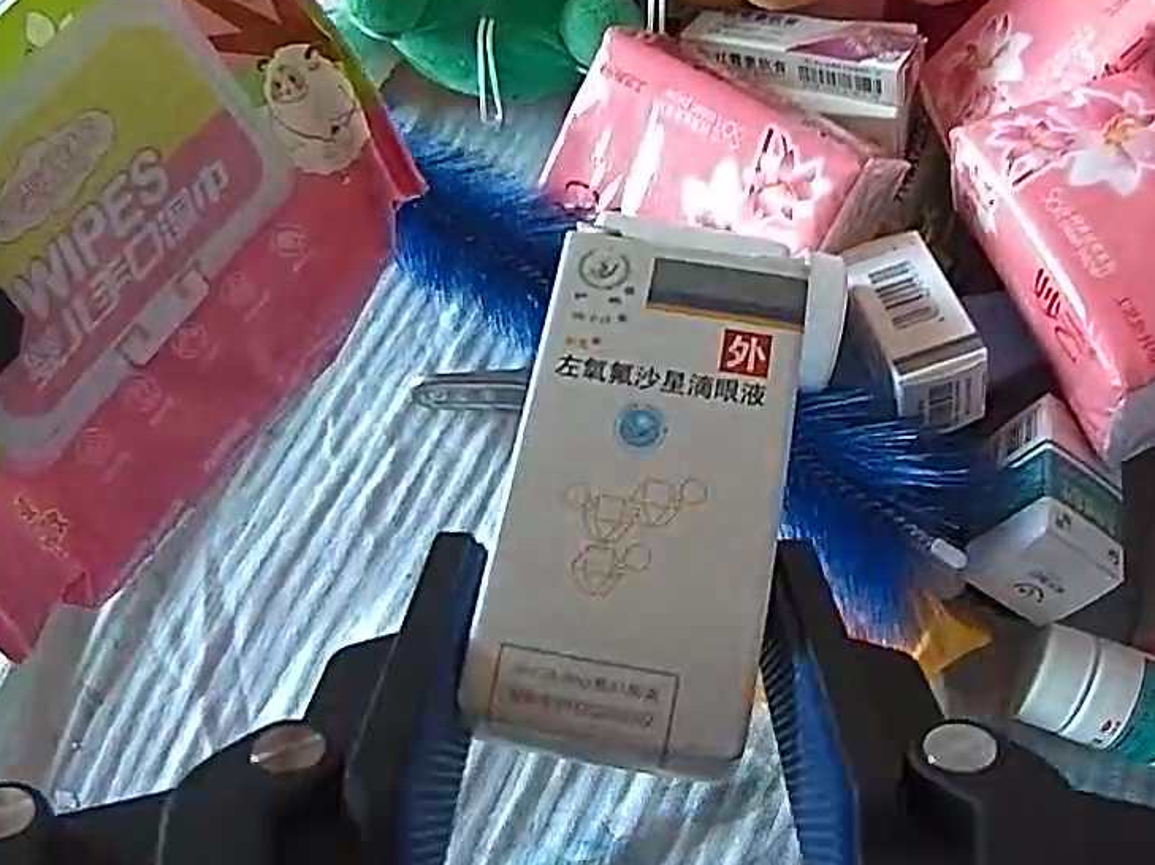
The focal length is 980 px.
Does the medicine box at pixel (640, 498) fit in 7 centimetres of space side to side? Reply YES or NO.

YES

